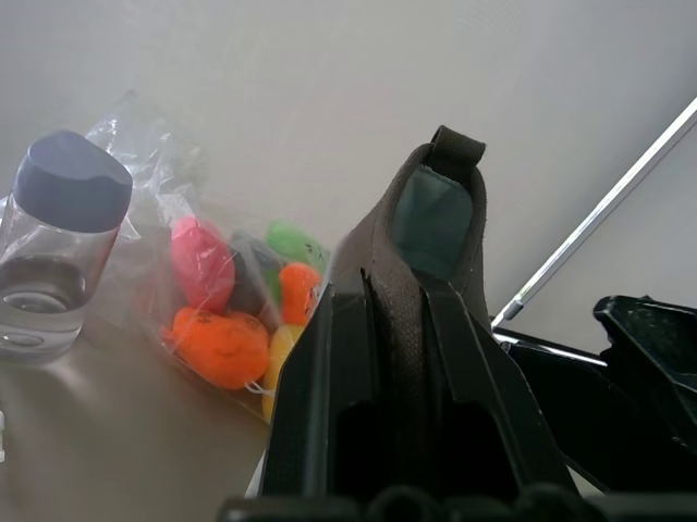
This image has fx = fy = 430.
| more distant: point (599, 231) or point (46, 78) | point (599, 231) |
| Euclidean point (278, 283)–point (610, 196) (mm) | 781 |
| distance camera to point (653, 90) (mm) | 768 |
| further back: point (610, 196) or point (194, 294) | point (610, 196) |
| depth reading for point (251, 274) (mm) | 374 |
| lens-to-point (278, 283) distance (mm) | 397 |
